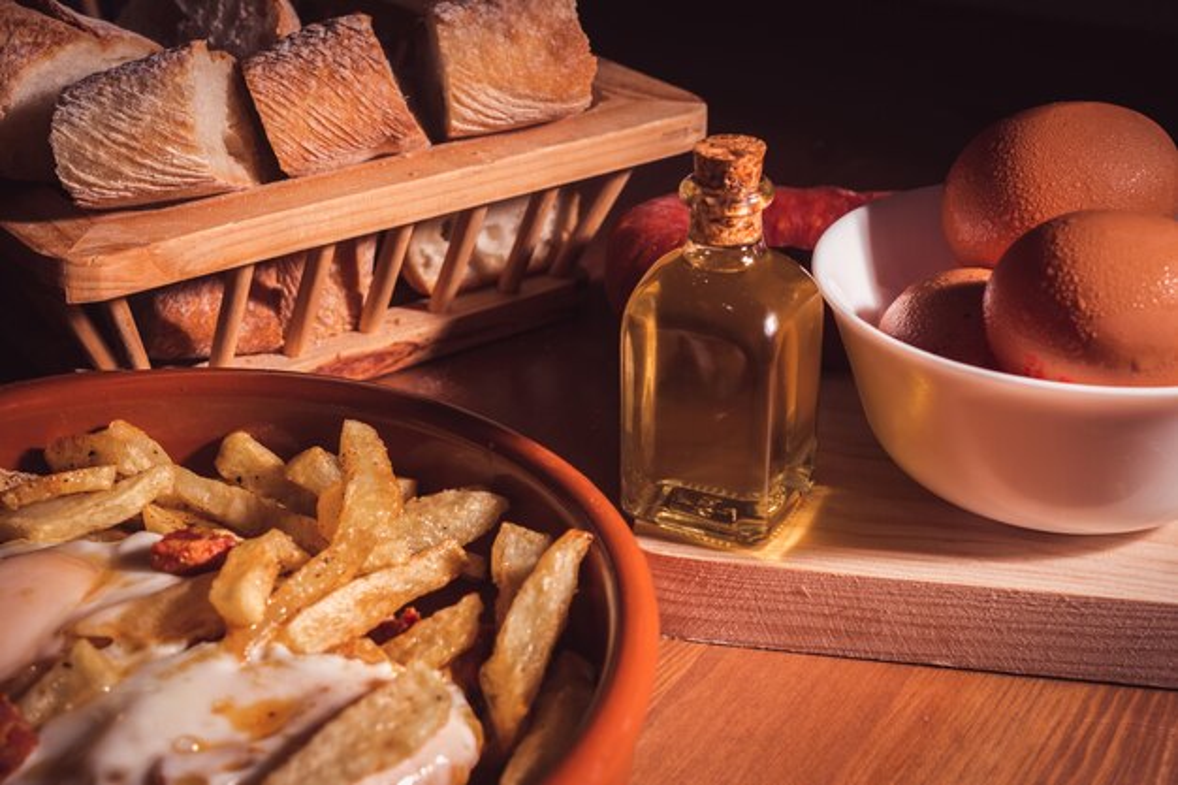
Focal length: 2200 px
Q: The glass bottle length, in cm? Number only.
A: 11.7
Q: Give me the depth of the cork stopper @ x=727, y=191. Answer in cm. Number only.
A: 61.7
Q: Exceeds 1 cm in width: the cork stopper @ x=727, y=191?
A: yes
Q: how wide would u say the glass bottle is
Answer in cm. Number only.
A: 5.7
